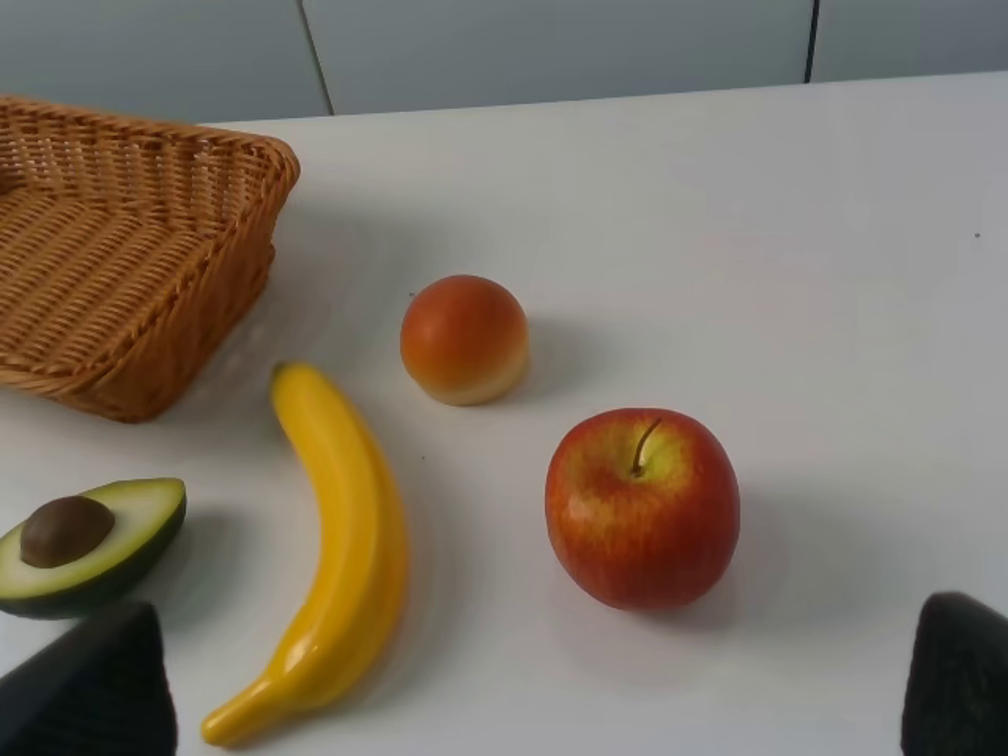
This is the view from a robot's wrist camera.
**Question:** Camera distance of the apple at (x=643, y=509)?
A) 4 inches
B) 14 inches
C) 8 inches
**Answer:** B

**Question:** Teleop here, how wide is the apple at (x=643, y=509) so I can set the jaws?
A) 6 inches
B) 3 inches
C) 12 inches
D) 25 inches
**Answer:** B

